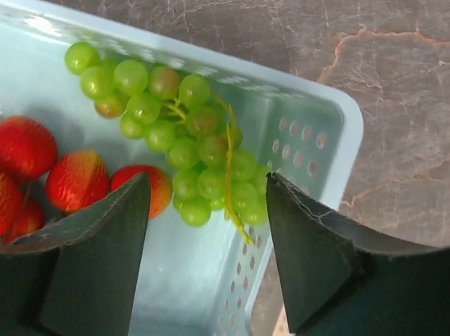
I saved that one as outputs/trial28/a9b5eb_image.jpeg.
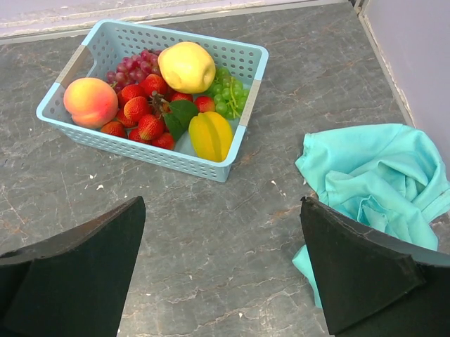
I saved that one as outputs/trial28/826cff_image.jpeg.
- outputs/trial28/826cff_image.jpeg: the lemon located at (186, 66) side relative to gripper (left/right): Left
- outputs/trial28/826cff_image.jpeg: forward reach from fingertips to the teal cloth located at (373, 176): 132 millimeters
